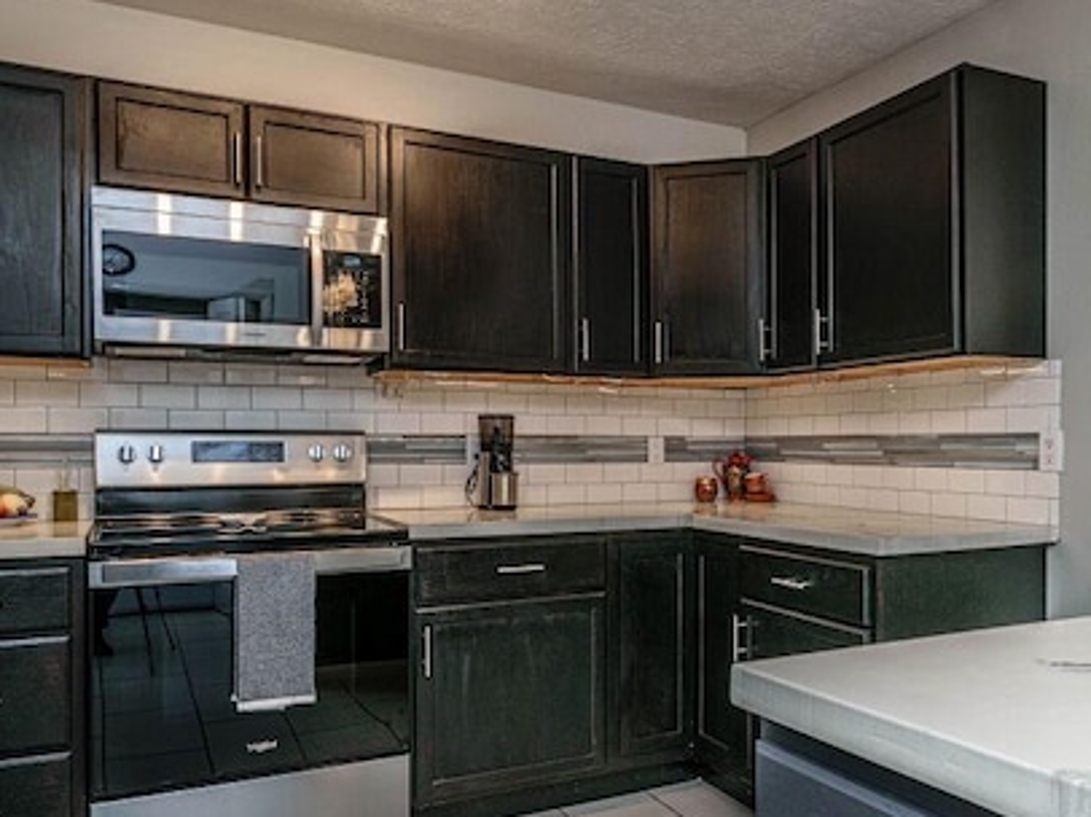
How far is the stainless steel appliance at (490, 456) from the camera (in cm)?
346.1
